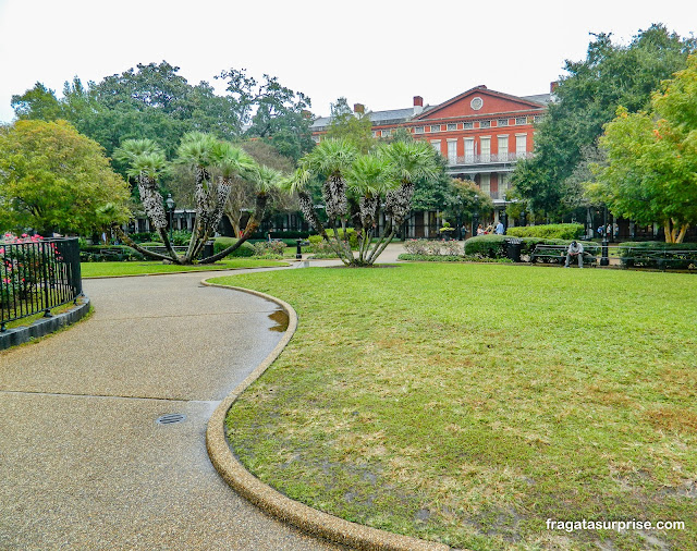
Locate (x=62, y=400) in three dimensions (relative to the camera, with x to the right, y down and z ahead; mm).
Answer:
(-2668, 1164, 4629)

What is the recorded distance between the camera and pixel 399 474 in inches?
119

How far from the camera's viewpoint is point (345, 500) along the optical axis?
2.77 metres

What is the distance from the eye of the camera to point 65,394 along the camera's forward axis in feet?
15.7

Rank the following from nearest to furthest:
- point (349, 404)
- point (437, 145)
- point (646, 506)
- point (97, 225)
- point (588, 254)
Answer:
point (646, 506) < point (349, 404) < point (588, 254) < point (97, 225) < point (437, 145)

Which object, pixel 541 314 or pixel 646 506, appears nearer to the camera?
pixel 646 506

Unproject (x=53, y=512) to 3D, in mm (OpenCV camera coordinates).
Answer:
(-1647, 1325, 2773)

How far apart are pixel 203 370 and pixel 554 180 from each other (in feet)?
119

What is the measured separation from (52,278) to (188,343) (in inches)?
130

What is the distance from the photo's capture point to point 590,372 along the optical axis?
4793 mm

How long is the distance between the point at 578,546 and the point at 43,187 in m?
27.5

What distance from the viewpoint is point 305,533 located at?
2.58m

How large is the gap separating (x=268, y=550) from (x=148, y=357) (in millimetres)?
4210

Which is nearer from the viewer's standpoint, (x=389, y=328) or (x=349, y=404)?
(x=349, y=404)

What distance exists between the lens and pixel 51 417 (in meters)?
4.19

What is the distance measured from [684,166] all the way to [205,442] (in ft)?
53.8

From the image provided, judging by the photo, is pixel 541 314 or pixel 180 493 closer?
pixel 180 493

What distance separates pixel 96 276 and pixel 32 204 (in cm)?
1139

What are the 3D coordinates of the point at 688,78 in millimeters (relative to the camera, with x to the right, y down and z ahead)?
(10689, -6174, 15578)

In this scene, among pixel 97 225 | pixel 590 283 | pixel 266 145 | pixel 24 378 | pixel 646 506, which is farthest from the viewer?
pixel 266 145

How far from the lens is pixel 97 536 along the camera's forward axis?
101 inches

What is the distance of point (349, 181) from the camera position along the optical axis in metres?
17.5

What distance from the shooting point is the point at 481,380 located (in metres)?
4.66
